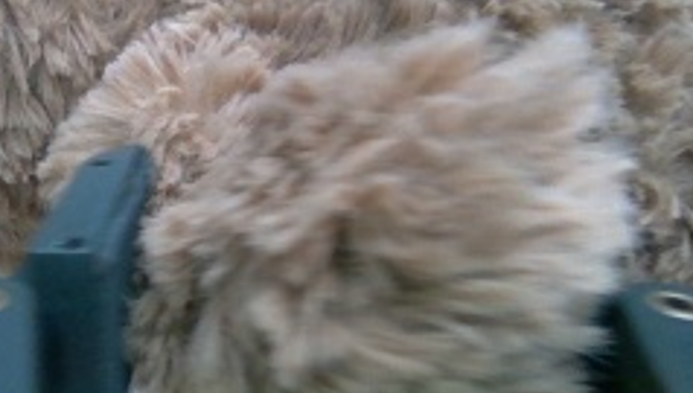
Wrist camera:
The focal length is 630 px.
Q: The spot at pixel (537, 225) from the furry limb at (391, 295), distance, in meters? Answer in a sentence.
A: The actual distance between the spot at pixel (537, 225) and the furry limb at (391, 295) is close to 0.019 m.
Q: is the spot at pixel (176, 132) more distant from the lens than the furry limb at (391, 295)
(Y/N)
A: Y
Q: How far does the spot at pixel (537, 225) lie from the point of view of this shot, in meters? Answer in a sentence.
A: From the lens, the spot at pixel (537, 225) is about 0.077 m away.
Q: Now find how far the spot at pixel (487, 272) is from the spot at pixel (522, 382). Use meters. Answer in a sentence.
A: Going straight from the spot at pixel (522, 382) to the spot at pixel (487, 272) covers 0.013 m.
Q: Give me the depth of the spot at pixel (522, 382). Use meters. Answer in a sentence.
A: The estimated depth of the spot at pixel (522, 382) from the camera is 0.074 m.
